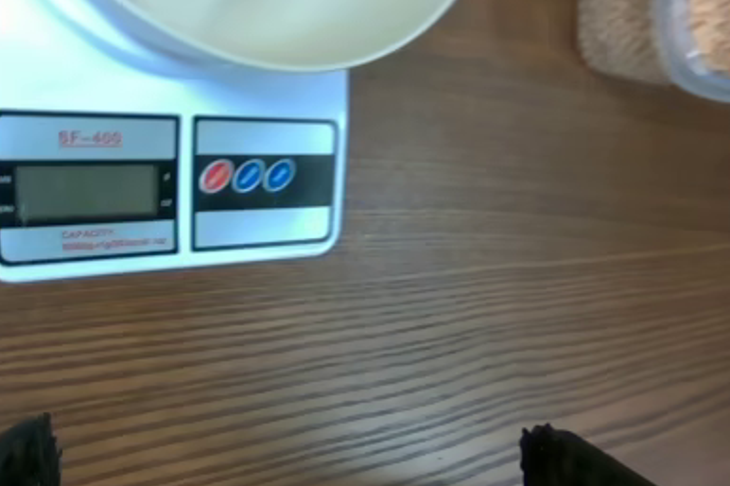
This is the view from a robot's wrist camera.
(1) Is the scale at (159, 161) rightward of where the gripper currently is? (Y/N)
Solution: N
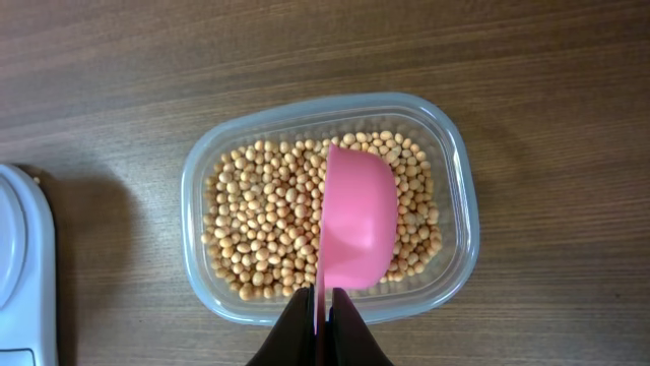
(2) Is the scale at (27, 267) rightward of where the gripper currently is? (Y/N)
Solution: N
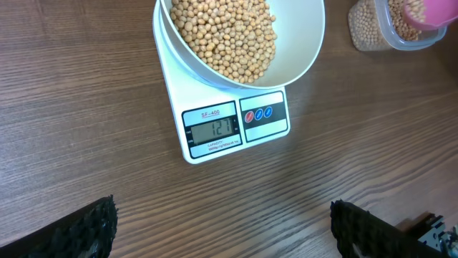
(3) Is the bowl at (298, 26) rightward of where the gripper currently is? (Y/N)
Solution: Y
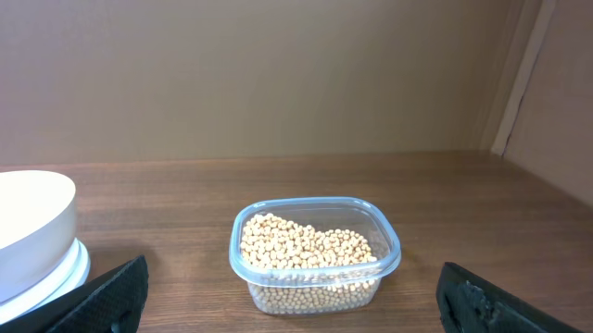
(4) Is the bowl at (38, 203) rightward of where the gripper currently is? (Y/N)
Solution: N
